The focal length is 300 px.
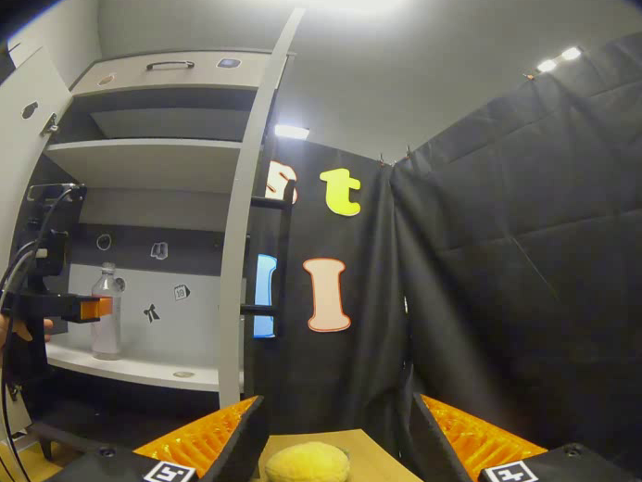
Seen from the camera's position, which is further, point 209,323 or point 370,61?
point 370,61

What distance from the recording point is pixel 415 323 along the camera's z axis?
101.2cm

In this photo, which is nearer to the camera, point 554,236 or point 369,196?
point 554,236

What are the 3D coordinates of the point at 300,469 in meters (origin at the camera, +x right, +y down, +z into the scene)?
(-0.049, 0.486, 0.405)

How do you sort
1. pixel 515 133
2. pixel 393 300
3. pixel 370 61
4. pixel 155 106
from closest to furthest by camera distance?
1. pixel 155 106
2. pixel 515 133
3. pixel 393 300
4. pixel 370 61

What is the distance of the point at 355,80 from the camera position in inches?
65.96

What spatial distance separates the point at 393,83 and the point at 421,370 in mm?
1887

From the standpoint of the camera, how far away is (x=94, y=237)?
59.5cm

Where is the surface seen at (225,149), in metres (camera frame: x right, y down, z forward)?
(-0.168, -0.185, 0.485)

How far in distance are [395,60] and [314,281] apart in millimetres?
1653

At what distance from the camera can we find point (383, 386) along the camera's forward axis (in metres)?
0.979

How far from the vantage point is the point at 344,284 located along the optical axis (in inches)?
42.57

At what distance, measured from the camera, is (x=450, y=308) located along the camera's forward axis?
0.901 m

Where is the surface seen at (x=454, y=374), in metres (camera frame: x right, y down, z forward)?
(0.424, 0.472, 0.786)

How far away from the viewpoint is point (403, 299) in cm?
109.4

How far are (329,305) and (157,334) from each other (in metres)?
0.603

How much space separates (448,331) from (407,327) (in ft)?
0.687

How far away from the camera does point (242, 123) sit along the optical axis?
63.7cm

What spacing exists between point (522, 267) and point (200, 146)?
81.6 centimetres

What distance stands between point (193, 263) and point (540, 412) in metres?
0.986

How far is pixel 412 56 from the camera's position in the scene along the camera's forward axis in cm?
150.3

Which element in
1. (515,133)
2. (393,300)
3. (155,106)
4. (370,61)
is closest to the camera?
(155,106)
